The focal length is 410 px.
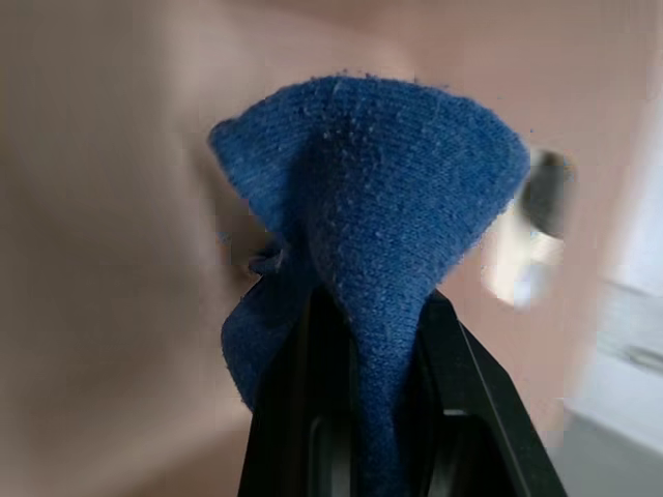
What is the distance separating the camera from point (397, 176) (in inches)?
2.48

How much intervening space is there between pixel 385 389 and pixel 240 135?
50mm

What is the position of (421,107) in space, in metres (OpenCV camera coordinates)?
(0.014, -0.022, 0.062)

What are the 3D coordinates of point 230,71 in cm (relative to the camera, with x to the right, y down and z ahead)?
(-3.1, -5.5, 12.6)

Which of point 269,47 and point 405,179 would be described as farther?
point 269,47

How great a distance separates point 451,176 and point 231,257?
0.326 ft

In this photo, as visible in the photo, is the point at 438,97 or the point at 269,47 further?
the point at 269,47

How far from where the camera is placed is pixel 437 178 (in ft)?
0.210

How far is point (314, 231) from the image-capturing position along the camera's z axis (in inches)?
2.87

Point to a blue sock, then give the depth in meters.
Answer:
(364,216), 0.064 meters

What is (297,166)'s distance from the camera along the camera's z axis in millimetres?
73

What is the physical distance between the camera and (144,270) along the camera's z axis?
0.125 m

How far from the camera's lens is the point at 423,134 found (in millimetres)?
62

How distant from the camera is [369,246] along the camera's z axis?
0.209 ft

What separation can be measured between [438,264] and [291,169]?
31 mm

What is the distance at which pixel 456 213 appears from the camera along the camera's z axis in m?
0.066
